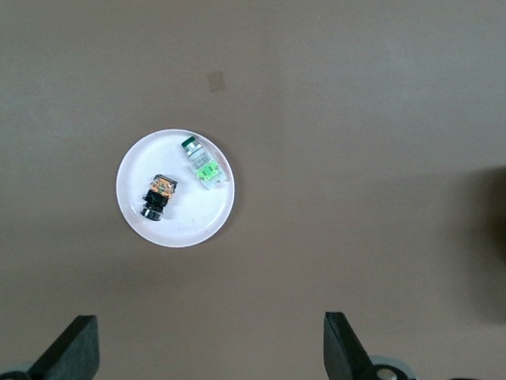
If the orange switch were nudged away from the picture's centre line, which way would it travel, left or right?
left
Suppose the planner mirrors the frame horizontally. Which side, left or right, holds the orange switch?
right
